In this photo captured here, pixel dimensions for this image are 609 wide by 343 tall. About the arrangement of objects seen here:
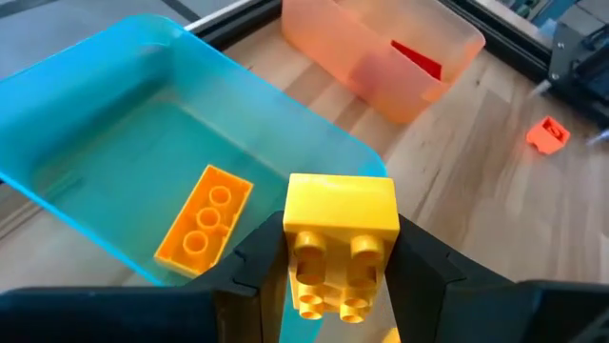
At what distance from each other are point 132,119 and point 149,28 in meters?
0.067

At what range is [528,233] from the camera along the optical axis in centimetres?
28.5

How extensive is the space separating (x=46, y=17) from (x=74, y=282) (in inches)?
65.94

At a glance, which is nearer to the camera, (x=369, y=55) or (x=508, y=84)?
(x=369, y=55)

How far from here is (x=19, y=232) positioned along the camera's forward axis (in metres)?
0.173

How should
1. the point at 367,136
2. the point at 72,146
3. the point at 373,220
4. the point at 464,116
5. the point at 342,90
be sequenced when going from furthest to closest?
the point at 464,116 → the point at 342,90 → the point at 367,136 → the point at 72,146 → the point at 373,220

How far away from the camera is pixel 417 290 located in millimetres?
72

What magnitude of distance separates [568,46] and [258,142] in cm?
52.0

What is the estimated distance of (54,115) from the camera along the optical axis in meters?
0.171

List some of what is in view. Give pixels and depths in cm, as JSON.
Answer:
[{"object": "oblong yellow-orange block", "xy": [206, 227], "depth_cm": 18.0}, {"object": "teal bin", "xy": [113, 105], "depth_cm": 21.0}, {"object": "orange bin", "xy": [382, 52], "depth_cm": 26.2}, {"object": "yellow block", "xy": [340, 242], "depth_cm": 8.7}]

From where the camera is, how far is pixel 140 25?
19.2 cm

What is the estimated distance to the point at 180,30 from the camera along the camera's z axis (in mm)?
196

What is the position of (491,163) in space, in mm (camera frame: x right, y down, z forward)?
(194, -12, 321)

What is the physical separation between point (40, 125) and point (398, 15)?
357 mm

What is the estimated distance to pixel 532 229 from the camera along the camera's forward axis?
0.290 metres

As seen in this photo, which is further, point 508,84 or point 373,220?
point 508,84

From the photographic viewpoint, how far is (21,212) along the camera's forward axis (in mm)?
177

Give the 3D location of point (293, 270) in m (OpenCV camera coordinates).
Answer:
(-0.004, 0.030, 0.095)
